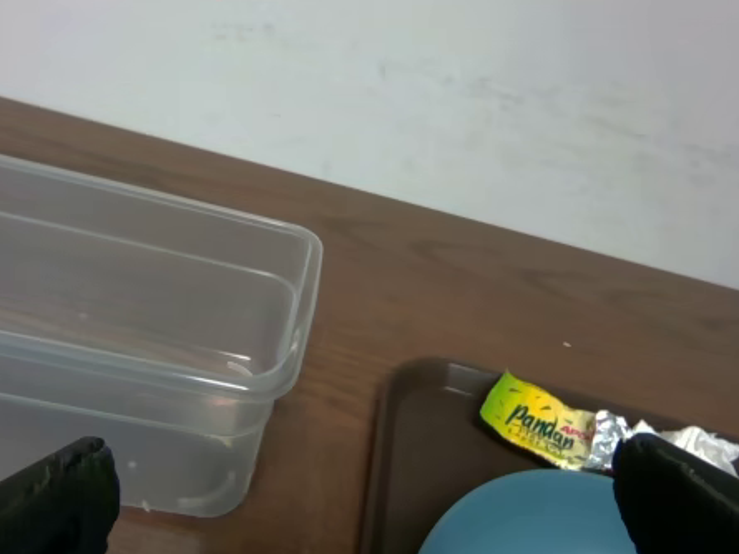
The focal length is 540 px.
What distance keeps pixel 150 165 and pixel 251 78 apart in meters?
0.137

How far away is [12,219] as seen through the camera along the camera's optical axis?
296 mm

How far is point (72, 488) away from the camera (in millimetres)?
84

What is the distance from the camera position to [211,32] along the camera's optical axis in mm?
538

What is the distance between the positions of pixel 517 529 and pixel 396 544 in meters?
0.060

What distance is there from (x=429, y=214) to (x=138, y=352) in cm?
36.7

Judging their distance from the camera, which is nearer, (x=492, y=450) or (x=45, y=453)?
(x=45, y=453)

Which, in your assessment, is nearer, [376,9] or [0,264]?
[0,264]

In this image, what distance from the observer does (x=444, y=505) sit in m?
0.289

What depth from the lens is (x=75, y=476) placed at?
85mm

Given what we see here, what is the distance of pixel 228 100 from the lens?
57.2 cm

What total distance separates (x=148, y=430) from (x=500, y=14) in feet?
1.559

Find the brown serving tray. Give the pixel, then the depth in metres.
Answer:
(399, 456), 0.308 metres

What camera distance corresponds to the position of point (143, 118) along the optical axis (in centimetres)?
59.0

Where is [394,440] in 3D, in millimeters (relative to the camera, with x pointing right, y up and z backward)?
(15, -96, -319)

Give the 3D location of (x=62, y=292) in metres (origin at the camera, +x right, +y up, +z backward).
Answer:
(-0.186, -0.010, -0.322)

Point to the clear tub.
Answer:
(45, 322)

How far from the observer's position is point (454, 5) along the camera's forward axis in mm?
512

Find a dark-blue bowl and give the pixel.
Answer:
(525, 523)

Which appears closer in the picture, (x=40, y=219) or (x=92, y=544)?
(x=92, y=544)

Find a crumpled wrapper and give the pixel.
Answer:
[548, 423]
